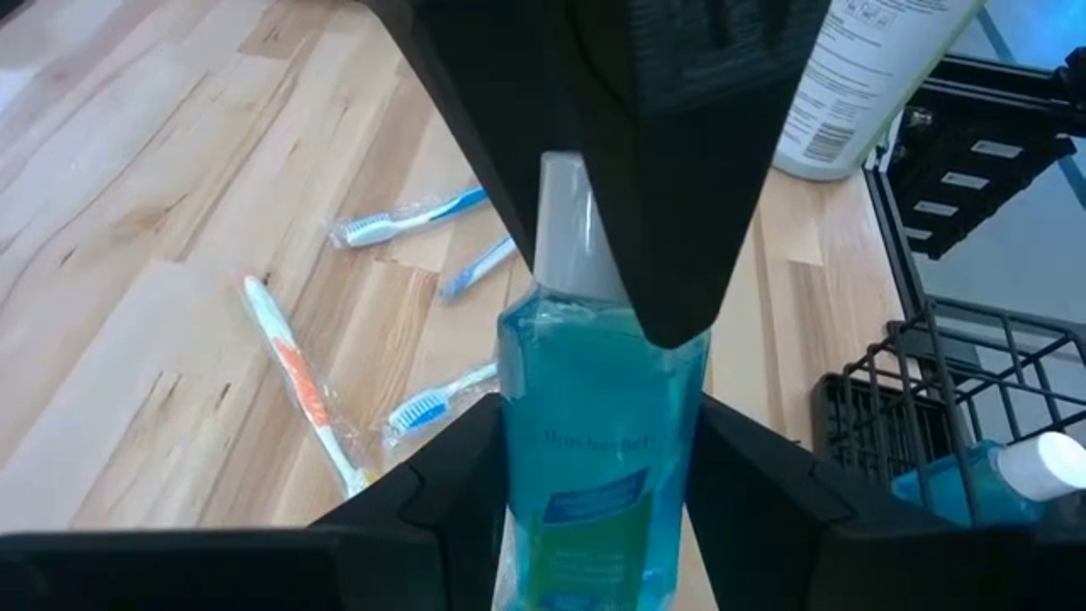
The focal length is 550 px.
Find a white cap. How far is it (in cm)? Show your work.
Location: (574, 262)
Opposite edges: (541, 165), (583, 296)
Size in the image = √((583 - 541)² + (296 - 165)²) = 138 px
Actual size ≈ 1.9 cm
Distance = focal length × actual size / size in the image = 550 × 1.9 / 138 = 7.6 cm
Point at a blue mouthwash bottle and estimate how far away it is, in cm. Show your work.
Location: (601, 391)
Opposite edges: (501, 381), (701, 381)
Size in the image = 701 - 501 = 200 px
Actual size ≈ 3.2 cm
Distance = focal length × actual size / size in the image = 550 × 3.2 / 200 = 8.8 cm
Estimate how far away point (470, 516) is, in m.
0.07
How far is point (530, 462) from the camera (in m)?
0.09
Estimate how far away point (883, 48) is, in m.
0.35
